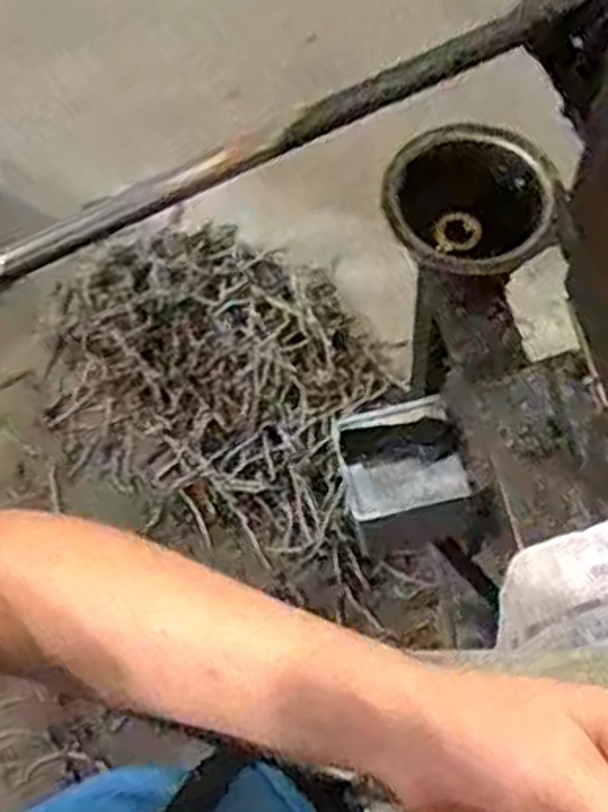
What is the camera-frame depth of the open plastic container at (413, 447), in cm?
72.6
